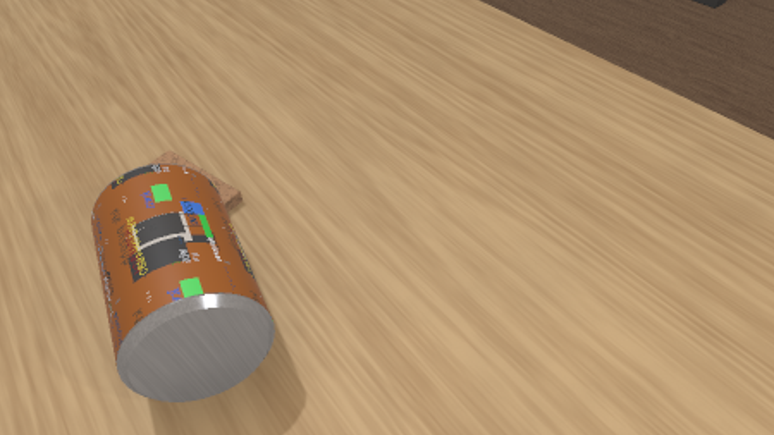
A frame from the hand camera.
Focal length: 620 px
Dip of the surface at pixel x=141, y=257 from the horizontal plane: 14 deg
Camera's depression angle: 44 deg
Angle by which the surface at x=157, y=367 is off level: 90 deg
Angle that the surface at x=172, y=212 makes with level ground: 17 deg
